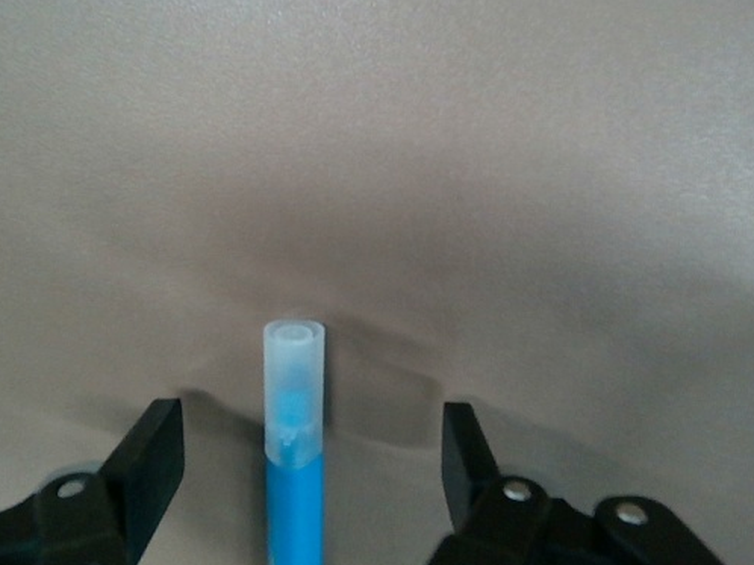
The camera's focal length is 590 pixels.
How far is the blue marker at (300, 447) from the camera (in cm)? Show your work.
Actual size ≈ 1.5 cm
Edge pixels: (265, 447), (321, 447)
Size in the image = 321 − 265 = 56 px
Depth = focal length × actual size / size in the image = 590 × 1.5 / 56 = 15.8 cm
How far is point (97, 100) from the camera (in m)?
0.14
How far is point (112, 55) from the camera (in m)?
0.14
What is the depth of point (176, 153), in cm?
14.6
